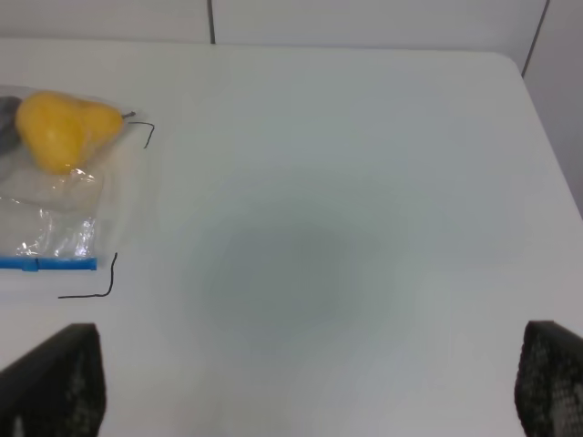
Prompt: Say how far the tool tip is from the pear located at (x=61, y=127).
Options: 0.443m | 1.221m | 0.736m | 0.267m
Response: 0.443m

